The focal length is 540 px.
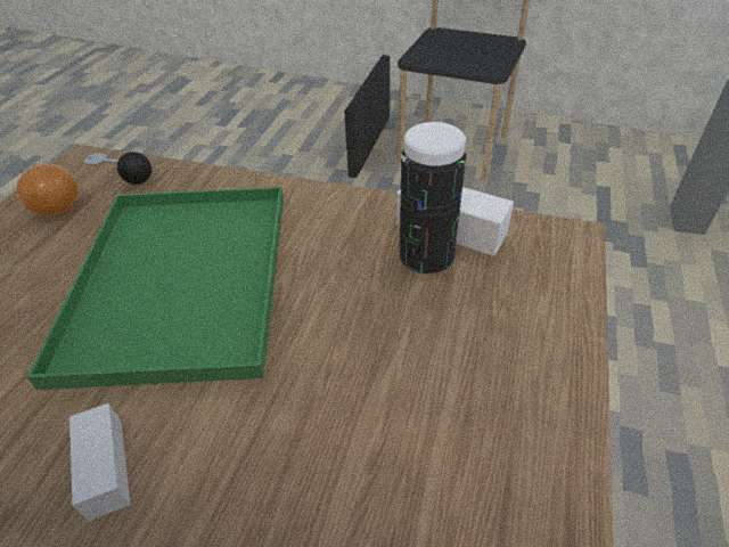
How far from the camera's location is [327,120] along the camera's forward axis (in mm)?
2732

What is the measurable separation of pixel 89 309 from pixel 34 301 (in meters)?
0.07

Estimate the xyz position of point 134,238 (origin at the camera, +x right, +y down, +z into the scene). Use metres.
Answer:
(-0.270, -0.041, 0.630)

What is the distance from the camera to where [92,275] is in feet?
1.93

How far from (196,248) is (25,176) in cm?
22.6

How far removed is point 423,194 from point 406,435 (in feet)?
0.71

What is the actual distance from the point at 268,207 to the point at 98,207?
219 mm

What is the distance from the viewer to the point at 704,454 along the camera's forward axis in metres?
1.40

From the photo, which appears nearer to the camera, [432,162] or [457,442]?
[457,442]

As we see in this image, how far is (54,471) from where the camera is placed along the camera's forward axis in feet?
1.41

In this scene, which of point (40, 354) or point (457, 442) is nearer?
point (457, 442)

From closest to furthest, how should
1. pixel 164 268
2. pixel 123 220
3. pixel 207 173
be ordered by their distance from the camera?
1. pixel 164 268
2. pixel 123 220
3. pixel 207 173

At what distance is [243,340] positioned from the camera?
51.5 centimetres

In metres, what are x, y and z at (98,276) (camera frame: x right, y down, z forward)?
(-0.291, 0.003, 0.586)

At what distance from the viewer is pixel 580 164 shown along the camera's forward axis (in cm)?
237.3

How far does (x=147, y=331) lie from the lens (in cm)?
52.7

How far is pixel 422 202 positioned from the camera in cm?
50.7

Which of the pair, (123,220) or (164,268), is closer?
(164,268)

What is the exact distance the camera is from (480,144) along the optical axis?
252.2 centimetres

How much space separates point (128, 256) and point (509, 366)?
43.1 centimetres

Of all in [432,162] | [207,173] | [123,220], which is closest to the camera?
[432,162]

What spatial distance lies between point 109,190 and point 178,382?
0.35m

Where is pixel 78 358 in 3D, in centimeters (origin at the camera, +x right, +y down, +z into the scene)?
(-27.1, 8.0, 50.6)
